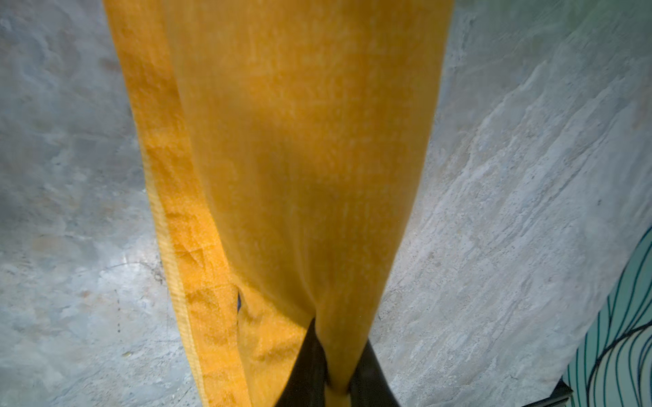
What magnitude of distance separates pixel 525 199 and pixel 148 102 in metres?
0.31

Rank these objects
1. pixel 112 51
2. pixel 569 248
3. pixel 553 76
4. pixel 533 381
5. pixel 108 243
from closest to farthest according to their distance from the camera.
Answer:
pixel 112 51
pixel 108 243
pixel 553 76
pixel 569 248
pixel 533 381

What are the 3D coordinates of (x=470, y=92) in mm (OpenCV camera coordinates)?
(103, -74, 166)

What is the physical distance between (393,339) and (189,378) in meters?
0.18

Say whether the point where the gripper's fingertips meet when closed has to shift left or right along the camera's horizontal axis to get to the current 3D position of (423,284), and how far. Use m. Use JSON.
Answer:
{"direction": "right", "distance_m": 0.090}

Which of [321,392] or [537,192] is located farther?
[537,192]

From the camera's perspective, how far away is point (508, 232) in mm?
240

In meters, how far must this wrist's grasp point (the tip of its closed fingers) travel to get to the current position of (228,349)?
0.10

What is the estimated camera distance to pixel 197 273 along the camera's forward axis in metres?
0.13

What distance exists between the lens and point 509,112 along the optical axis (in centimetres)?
18.6

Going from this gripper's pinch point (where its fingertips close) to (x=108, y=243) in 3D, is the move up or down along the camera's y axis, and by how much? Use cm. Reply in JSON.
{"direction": "up", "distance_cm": 3.1}

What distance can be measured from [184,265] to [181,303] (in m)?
0.02

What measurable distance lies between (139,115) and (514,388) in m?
0.58

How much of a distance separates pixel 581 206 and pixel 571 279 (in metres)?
0.12

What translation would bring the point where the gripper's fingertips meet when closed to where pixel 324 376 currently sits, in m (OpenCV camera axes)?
(-0.002, -0.002, -0.027)

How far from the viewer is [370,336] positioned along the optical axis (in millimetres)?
215

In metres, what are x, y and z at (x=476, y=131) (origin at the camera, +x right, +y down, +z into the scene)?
(0.116, -0.052, 0.180)

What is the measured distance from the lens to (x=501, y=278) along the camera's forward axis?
10.43 inches

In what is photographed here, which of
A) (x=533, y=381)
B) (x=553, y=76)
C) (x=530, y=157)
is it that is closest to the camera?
(x=553, y=76)

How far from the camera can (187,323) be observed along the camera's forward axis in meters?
0.14

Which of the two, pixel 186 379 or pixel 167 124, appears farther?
pixel 186 379

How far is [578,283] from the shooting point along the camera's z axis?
34.1 centimetres

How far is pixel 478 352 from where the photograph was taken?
12.09 inches

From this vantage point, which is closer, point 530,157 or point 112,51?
point 112,51

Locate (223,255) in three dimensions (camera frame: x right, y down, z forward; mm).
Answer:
(-61, 29, 133)

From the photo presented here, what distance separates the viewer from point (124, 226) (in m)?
0.12

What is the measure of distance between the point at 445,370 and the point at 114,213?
36.7cm
